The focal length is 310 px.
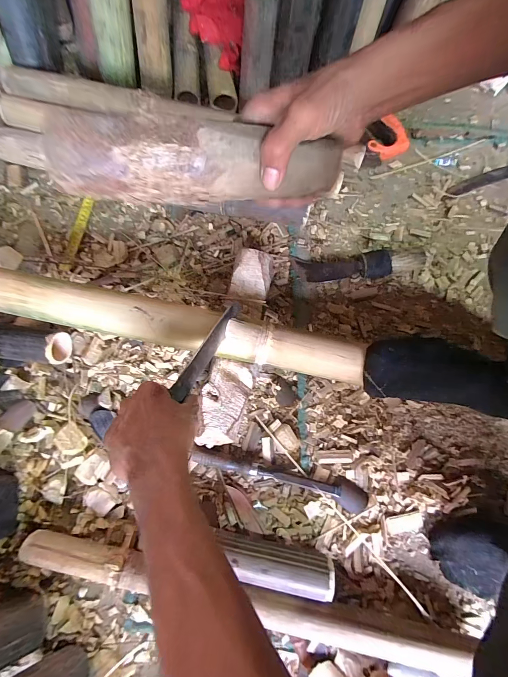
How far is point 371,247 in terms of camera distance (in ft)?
2.01

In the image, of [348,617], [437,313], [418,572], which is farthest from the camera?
[437,313]

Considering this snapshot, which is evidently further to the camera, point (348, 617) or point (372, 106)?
point (348, 617)

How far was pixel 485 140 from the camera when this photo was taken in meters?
0.68

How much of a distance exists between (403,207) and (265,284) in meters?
0.34

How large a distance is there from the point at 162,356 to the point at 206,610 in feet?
1.32

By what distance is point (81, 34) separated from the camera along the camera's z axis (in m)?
0.66

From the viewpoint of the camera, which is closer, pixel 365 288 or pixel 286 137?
pixel 286 137

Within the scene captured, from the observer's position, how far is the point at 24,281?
442 mm

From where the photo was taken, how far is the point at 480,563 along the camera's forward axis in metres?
0.44

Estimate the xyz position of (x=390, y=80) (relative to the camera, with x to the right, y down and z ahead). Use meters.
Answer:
(0.112, -0.212, 0.273)

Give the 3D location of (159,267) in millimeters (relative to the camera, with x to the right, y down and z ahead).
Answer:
(-178, -130, 584)

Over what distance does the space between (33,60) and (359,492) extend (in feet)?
3.11

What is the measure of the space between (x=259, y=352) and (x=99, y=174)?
0.948 ft

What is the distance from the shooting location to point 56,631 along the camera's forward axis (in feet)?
1.36

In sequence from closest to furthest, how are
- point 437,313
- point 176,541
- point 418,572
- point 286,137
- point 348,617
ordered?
1. point 176,541
2. point 286,137
3. point 348,617
4. point 418,572
5. point 437,313

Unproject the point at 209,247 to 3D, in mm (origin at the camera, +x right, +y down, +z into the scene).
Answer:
(-87, -173, 605)

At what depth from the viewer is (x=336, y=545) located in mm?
460

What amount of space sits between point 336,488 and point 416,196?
0.58 meters

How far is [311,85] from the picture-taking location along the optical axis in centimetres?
25.9

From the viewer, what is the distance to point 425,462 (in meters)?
0.50

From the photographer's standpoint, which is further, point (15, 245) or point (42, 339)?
point (15, 245)

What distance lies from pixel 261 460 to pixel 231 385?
136mm
